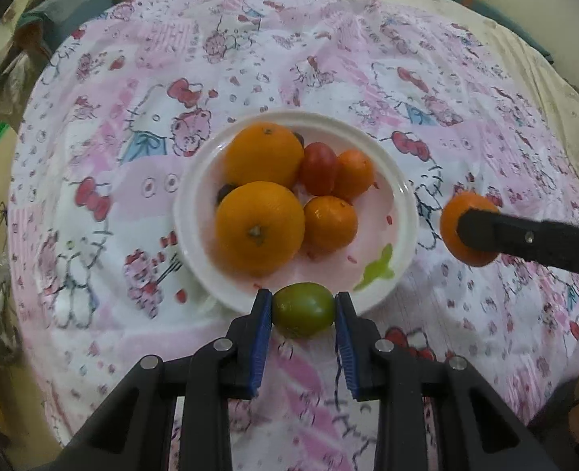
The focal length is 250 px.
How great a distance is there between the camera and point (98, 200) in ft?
0.568

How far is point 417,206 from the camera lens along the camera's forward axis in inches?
8.38

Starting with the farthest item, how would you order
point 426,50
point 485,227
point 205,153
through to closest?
point 426,50 > point 205,153 > point 485,227

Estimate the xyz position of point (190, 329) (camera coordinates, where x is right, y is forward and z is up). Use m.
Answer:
(-0.073, 0.162, -0.068)

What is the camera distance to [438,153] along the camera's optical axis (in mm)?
234

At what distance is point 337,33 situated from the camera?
0.993ft

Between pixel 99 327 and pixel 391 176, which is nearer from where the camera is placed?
pixel 99 327

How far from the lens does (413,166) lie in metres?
0.228

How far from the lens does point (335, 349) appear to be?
0.171 metres

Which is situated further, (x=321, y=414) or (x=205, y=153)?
(x=205, y=153)

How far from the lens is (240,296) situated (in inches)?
6.23

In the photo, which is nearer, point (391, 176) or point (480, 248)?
point (480, 248)

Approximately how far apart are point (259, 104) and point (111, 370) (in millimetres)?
281

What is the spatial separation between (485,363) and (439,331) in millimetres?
63

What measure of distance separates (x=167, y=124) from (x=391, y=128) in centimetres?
24.3

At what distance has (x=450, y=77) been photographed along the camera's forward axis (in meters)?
0.288

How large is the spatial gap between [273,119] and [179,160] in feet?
0.319

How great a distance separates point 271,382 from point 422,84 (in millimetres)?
416

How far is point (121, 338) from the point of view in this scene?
0.471ft

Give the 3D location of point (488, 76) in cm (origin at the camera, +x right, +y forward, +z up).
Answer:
(48.3, 36.5, 39.6)

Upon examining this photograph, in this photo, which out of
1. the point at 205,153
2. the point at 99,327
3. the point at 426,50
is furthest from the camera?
the point at 426,50

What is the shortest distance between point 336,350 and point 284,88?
268mm

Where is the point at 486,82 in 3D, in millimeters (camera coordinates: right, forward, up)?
(440, 344, 350)
